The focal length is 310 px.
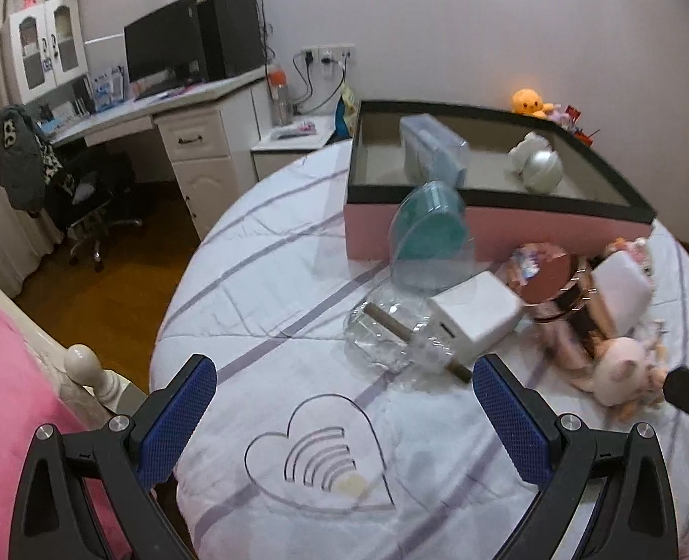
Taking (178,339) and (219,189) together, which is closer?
(178,339)

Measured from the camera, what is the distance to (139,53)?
98.2 centimetres

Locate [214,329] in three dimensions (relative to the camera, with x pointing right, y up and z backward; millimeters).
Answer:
(-80, -31, -179)

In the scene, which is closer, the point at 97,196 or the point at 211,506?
the point at 211,506

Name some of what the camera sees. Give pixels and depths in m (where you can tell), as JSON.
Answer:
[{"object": "white box", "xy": [475, 316], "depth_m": 0.156}, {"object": "teal heart-shaped box", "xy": [430, 233], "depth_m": 0.166}, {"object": "desk", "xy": [188, 107], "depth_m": 0.854}, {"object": "clear heart-shaped lid", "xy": [319, 455]}, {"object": "rose-gold container", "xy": [551, 288], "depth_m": 0.137}, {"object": "clear glass bottle", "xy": [390, 339]}]

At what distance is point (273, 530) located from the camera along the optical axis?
10.1 cm

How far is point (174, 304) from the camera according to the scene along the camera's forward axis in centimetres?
20.0

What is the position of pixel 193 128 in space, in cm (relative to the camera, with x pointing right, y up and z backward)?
(-53.3, 52.7, -90.4)

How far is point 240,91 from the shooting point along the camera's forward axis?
3.113 ft

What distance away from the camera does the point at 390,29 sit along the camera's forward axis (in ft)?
3.170

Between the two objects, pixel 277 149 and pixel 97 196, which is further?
pixel 97 196

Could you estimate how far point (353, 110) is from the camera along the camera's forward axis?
114.4 centimetres

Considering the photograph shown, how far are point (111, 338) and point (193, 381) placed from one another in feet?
4.305

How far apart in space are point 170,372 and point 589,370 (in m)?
0.246

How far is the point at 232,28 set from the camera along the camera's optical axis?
837 mm

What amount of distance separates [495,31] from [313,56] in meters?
0.806

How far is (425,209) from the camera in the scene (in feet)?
0.522

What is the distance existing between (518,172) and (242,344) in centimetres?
31.2
